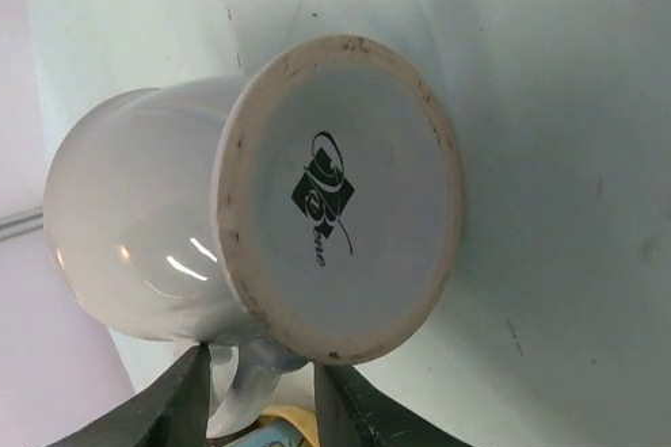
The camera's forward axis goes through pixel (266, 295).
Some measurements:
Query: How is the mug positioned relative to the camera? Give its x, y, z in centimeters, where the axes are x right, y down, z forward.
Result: [0.1, -1.5, 10.0]
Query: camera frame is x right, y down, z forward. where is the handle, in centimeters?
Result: [-0.1, 1.9, 14.4]
